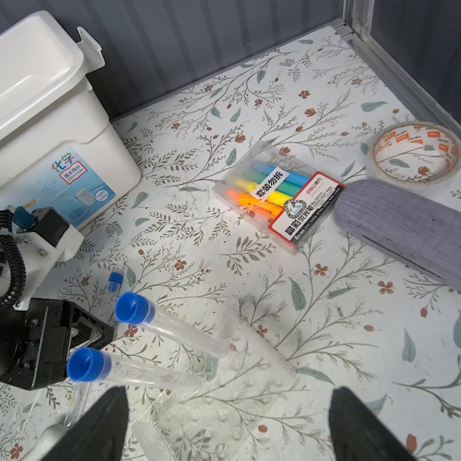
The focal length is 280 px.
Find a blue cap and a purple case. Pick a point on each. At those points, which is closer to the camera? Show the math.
Blue cap: at (87, 360), depth ≈ 14.6 cm
Purple case: at (413, 229), depth ≈ 25.7 cm
Comparison: 14.6 < 25.7
Closer to the camera: blue cap
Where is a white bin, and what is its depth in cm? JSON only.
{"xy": [3, 134], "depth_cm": 27.8}
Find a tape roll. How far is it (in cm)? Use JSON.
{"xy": [416, 153], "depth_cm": 33.3}
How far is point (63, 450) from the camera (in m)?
0.074
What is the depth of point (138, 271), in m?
0.367
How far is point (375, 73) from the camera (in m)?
0.412
